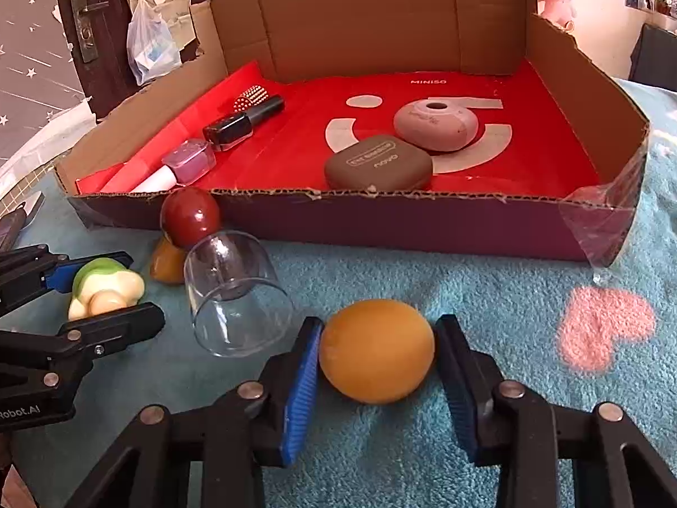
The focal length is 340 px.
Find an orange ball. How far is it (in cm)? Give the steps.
Location: (376, 352)
Edges: (319, 347), (433, 355)
Size in pixels = √((433 - 319)² + (355 - 347)²) = 114 px
True size ≈ 3.6 cm
Depth = focal length × true size / size in pixels = 340 × 3.6 / 114 = 10.7 cm
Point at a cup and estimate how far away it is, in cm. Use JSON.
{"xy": [242, 309], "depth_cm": 14.0}
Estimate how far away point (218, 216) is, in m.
0.13
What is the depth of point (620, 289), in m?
0.12
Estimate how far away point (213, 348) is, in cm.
12.4
